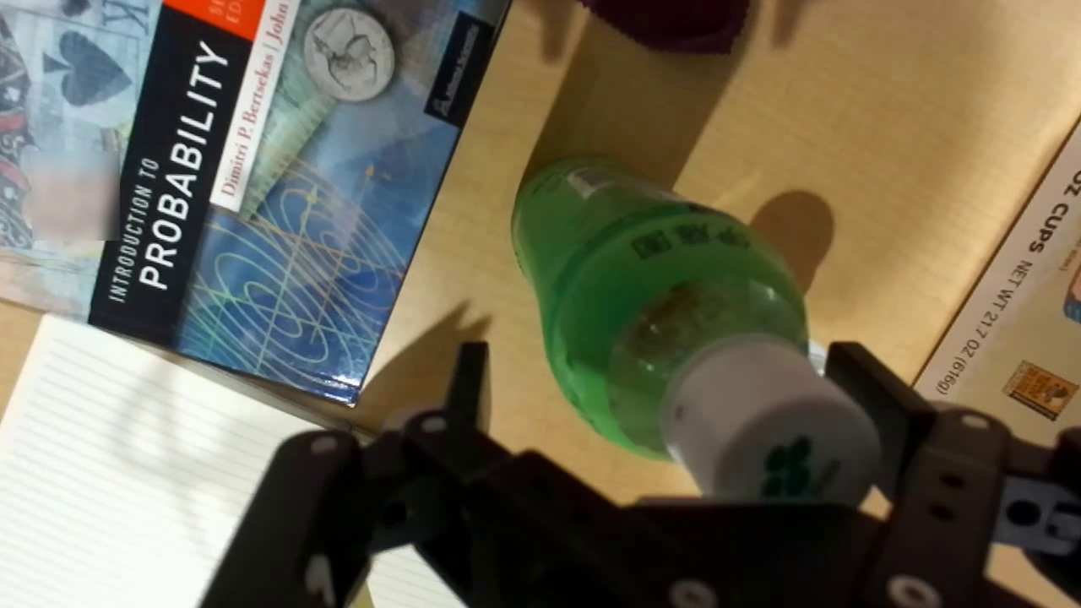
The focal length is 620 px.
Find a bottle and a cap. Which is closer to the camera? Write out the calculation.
Bottle: at (673, 315), depth ≈ 12.8 cm
Cap: at (771, 437), depth ≈ 9.9 cm
Depths: 9.9 < 12.8
Answer: cap
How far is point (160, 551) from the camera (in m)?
0.310
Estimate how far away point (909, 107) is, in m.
0.298
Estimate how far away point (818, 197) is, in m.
0.307
